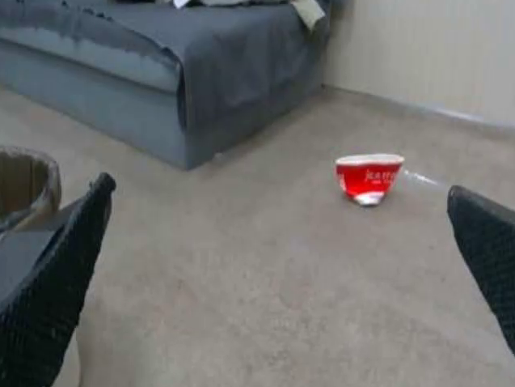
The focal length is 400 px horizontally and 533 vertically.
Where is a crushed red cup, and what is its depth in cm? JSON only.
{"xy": [365, 175], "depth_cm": 91.7}
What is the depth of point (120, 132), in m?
1.232
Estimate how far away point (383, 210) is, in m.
0.914
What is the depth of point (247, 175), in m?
1.057
